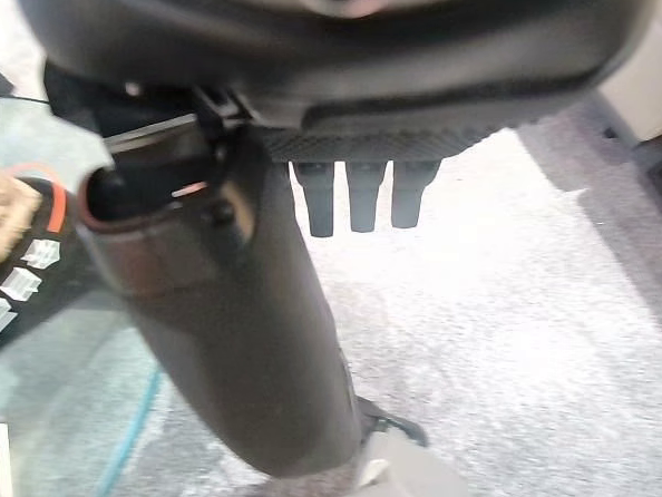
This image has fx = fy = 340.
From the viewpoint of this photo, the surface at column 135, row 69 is 4.8 centimeters away.
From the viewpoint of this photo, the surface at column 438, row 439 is 50.4 centimeters away.
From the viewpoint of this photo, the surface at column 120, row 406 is 57.7 centimeters away.
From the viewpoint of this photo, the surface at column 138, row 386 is 58.3 centimeters away.
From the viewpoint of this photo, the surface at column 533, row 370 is 51.8 centimeters away.
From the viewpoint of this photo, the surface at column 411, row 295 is 58.1 centimeters away.
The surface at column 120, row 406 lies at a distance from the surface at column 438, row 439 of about 52.9 centimeters.
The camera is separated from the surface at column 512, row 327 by 54.4 centimeters.
